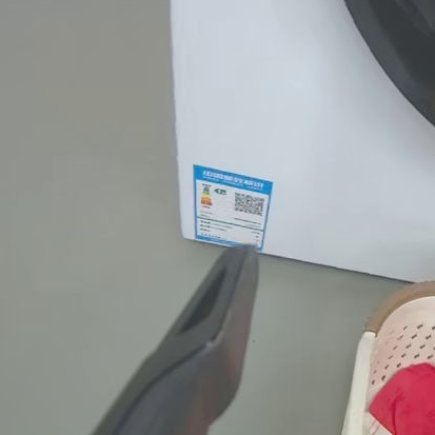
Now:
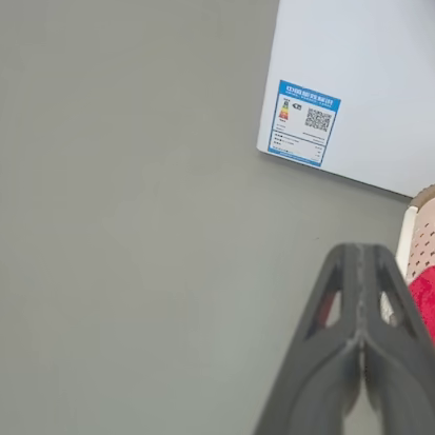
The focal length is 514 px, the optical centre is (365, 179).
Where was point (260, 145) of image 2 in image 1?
[184, 231]
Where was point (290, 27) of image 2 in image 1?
[189, 102]
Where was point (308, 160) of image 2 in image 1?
[245, 245]
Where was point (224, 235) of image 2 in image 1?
[142, 355]
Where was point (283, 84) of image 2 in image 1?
[199, 169]
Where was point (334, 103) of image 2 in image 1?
[265, 186]
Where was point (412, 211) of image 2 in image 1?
[363, 337]
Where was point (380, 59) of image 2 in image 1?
[311, 132]
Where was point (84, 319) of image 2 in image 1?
out of view
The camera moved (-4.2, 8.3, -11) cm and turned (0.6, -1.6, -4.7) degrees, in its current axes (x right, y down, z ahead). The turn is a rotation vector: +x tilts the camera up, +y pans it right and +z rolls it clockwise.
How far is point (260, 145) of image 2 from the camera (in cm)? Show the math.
Match in image 1: (184, 231)
Lens distortion: small
With the camera's turn undone = (184, 231) rotated by (-0.6, 1.6, 4.7) degrees = (196, 222)
Disparity in y = 222 - 145 = 77 px
Pixels from centre = 222 - 179 = 43 px
Depth = (focal length * move down - pixels from centre * move ahead) / disparity = (514 * 8.3 - 43 * (-11)) / 77 = (4266.2 - (-473)) / 77 = 4739.2 / 77 = 61.5 cm
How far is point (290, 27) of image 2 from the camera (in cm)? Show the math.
Match in image 1: (189, 102)
Lens distortion: small
With the camera's turn undone = (189, 102) rotated by (-0.6, 1.6, 4.7) degrees = (212, 95)
Disparity in x = 212 - 290 = -78 px
Pixels from centre = 212 - 365 = -153 px
Depth = (focal length * move right - pixels from centre * move ahead) / disparity = (514 * (-4.2) - (-153) * (-11)) / (-78) = (-2158.8 - 1683) / (-78) = -3841.8 / (-78) = 49.3 cm
